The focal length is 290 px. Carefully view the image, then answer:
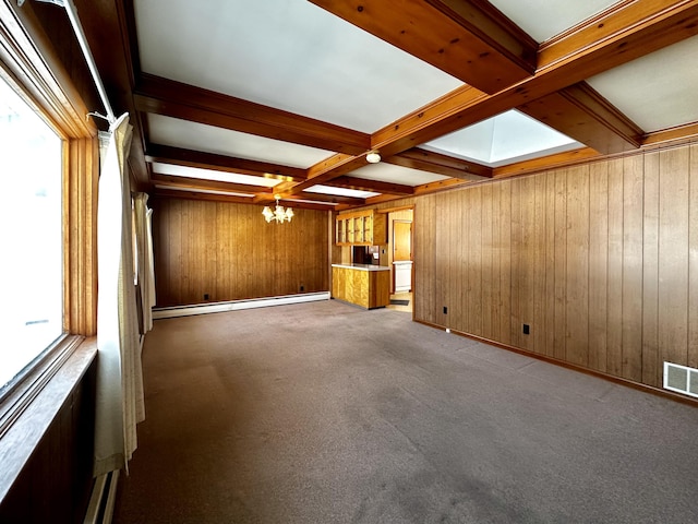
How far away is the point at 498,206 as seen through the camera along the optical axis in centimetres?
389

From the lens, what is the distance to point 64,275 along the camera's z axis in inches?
61.0

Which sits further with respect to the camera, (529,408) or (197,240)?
(197,240)

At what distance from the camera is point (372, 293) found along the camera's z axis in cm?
607

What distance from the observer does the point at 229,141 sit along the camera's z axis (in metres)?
2.91

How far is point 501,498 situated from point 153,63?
301 cm

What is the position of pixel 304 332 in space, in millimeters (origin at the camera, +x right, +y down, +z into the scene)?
(-670, 1067, 4473)

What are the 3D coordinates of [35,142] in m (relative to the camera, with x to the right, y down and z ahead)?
(-1.49, -0.57, 1.40)

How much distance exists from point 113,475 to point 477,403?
2507 mm

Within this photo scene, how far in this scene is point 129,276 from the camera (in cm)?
158

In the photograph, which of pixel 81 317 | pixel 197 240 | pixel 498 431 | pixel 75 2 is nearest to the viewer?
pixel 75 2

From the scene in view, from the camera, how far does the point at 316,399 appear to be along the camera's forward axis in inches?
99.7

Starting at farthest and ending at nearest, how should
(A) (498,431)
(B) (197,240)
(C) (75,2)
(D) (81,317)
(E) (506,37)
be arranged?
(B) (197,240)
(A) (498,431)
(D) (81,317)
(E) (506,37)
(C) (75,2)

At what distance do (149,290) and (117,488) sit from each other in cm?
304

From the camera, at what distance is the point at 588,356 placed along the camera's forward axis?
3092 millimetres

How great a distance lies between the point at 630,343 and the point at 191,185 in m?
5.73

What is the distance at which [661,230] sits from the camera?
263cm

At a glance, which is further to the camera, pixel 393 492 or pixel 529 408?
pixel 529 408

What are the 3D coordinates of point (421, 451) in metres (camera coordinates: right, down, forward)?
(0.47, 1.21, 1.89)

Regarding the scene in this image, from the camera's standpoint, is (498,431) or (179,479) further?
(498,431)

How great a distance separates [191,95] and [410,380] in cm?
292

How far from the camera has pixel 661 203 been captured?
263 centimetres

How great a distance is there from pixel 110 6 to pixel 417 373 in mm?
3258
